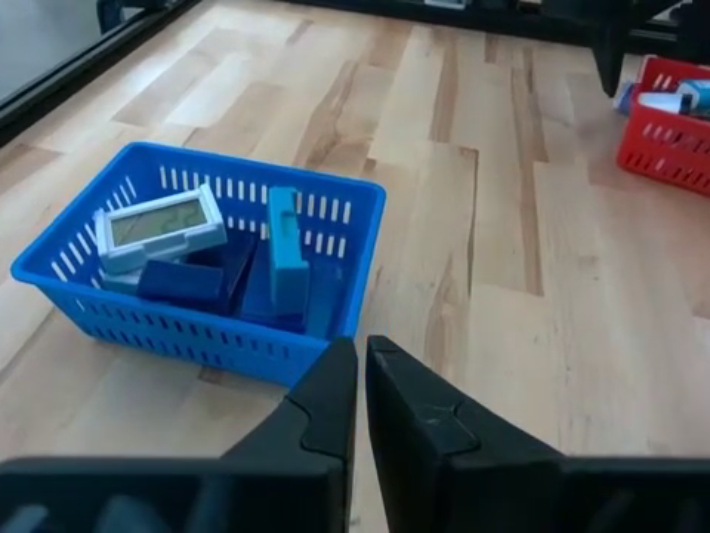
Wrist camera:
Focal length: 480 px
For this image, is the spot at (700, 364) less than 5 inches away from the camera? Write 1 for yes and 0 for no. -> 0
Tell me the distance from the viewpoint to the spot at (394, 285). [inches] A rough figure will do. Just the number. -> 12
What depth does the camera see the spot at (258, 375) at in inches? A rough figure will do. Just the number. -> 9
